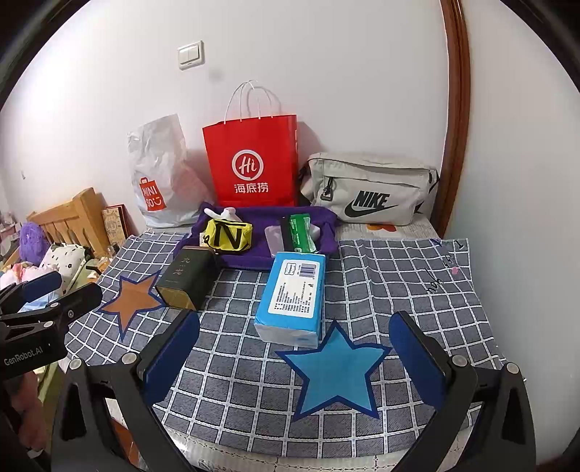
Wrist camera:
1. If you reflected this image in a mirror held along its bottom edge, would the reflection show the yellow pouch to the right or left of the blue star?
left
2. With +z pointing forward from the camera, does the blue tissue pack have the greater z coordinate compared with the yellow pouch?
no
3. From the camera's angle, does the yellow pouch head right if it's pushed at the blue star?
yes
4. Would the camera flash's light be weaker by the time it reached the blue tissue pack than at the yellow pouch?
no
